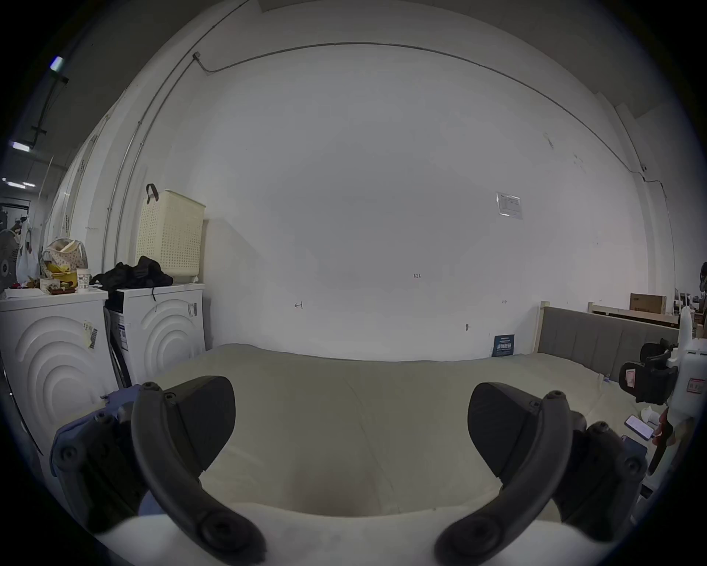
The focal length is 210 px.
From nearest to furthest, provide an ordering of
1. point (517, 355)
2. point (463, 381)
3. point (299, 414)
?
point (299, 414) → point (463, 381) → point (517, 355)

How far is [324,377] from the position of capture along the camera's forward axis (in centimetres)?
83.4

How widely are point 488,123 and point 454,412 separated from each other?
1818 millimetres

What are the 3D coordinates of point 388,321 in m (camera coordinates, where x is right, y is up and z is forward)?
(0.190, -0.203, 1.111)

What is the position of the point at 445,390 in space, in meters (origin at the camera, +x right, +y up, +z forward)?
(0.368, -0.429, 0.722)

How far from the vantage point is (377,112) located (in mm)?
1083

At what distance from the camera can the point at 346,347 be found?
3.695 ft

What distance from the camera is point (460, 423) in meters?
0.492

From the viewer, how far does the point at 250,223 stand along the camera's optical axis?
1140 millimetres

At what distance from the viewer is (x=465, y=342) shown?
3.584ft

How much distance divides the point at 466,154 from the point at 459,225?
51.2 centimetres

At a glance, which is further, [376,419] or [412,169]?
[412,169]

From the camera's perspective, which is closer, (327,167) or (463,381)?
(463,381)

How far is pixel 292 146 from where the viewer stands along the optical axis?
43.97 inches

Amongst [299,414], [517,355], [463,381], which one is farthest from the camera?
[517,355]

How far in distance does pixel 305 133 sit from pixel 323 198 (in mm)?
518

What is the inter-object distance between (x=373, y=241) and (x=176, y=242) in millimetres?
1102

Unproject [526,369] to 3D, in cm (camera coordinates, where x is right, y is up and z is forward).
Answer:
(92.5, -45.6, 80.1)

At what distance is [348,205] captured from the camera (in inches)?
43.65

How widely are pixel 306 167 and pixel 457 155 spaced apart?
3.135 ft

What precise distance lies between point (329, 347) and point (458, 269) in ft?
2.801

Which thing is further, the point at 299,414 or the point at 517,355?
the point at 517,355

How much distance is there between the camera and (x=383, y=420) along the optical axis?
54.1 centimetres
